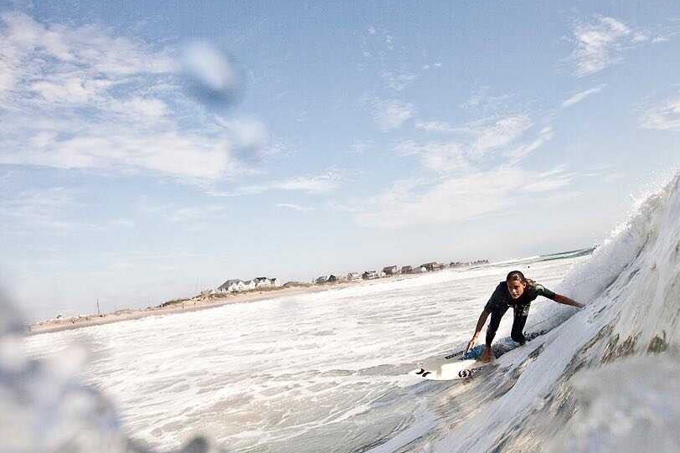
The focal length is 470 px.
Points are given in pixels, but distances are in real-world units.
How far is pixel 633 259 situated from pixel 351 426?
4.02 meters

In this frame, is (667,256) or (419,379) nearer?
(667,256)

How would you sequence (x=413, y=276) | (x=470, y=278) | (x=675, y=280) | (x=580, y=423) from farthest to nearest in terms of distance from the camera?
(x=413, y=276), (x=470, y=278), (x=675, y=280), (x=580, y=423)

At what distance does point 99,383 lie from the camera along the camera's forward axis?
29.0 feet

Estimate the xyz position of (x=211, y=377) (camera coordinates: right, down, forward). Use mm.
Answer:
(-2107, 2548, 8204)

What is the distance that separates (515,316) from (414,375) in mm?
1585

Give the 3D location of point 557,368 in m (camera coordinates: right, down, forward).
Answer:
(1.42, 0.93, 2.92)

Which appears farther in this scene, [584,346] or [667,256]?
[584,346]

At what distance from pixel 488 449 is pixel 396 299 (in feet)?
58.0

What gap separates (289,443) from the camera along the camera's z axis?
14.2ft

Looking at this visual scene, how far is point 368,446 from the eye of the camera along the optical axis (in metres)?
3.74

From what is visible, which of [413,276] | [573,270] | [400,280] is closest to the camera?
[573,270]

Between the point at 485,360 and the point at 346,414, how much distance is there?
1.89 m

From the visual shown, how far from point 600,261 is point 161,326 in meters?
21.6

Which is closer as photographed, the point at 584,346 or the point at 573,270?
the point at 584,346

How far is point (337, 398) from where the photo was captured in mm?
5487

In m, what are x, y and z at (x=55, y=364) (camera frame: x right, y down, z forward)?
(-0.48, 0.24, 0.87)

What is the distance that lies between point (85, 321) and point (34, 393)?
158ft

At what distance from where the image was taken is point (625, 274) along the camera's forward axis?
15.6ft

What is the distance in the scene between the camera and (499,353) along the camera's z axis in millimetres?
5755

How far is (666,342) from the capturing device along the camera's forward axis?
4.57ft

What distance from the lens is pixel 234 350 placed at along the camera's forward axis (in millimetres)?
11012

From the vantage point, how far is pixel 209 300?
52.2 m
